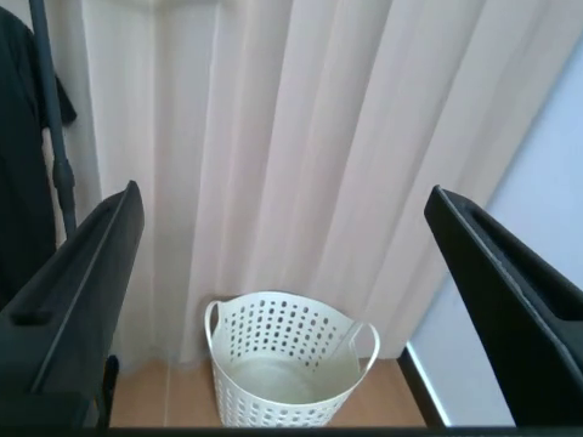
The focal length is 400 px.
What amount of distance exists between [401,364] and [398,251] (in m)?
0.504

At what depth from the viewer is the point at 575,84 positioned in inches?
37.20

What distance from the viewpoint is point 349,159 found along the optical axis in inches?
39.11

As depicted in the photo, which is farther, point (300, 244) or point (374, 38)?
point (300, 244)

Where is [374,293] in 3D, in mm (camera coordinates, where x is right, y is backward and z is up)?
(275, -1352, -249)

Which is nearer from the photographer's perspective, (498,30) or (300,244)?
(498,30)

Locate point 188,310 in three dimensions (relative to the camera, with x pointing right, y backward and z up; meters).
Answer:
(-0.321, -1.199, -0.284)

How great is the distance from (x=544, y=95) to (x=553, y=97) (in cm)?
2.3

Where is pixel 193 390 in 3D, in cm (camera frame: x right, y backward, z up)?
(-32.8, -128.4, -57.3)

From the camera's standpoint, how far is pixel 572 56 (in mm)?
944

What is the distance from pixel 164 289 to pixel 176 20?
78.2 centimetres

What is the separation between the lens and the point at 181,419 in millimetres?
1180

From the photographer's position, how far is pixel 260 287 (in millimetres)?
1235

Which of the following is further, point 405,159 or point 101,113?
point 405,159

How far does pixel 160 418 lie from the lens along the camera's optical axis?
1.172 metres

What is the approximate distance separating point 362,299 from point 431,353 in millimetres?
294

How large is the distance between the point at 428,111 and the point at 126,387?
1.222 meters

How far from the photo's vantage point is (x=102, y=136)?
81.2cm

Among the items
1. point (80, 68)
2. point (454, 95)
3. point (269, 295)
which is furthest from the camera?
point (269, 295)

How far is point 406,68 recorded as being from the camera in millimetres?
871

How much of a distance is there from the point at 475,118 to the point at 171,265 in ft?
2.929

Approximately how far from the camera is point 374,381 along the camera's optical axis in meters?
1.365

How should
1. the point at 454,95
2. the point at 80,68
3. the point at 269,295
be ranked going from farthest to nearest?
the point at 269,295 → the point at 454,95 → the point at 80,68
